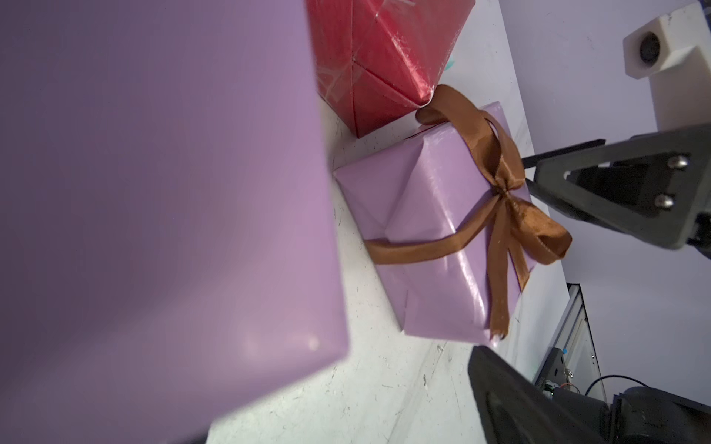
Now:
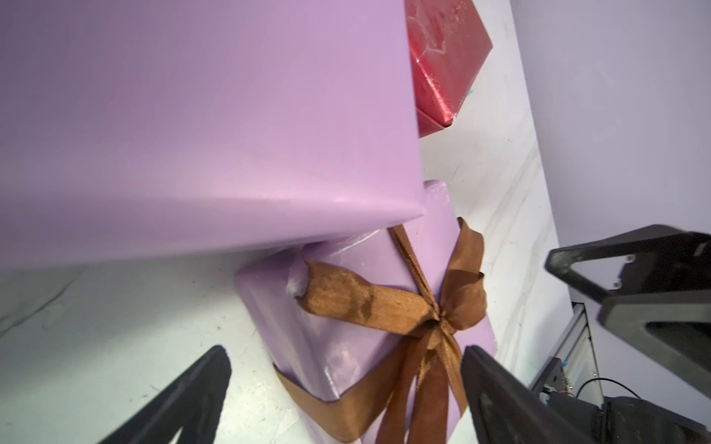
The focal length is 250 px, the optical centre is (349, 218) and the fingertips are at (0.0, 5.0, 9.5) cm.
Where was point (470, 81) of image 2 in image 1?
[450, 43]
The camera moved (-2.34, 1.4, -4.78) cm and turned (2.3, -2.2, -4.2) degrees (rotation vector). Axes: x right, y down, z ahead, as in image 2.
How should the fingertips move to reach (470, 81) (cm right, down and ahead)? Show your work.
Same point in image 1: (450, 43)
Lens distortion: small
With the camera's turn undone = (450, 43) rotated by (-2.3, 2.2, 4.2) degrees = (471, 63)
Shift in y = 63 - 81 = -18 px
Pixels from centre = 63 - 218 = -155 px
Depth = (focal length * move down - pixels from centre * move ahead) / shift = (250 * 1.4 - (-155) * (-4.78)) / (-18) = (350 - 740.9) / (-18) = -390.9 / (-18) = 21.7 cm
Right of the camera ~ 10.5 cm
Down from the camera ~ -11.3 cm
Offset = (right, down, depth) - fingertips = (10.5, -11.3, 21.7) - (0.0, 5.0, 9.5) = (10.5, -16.3, 12.2) cm
Between the fingers? no
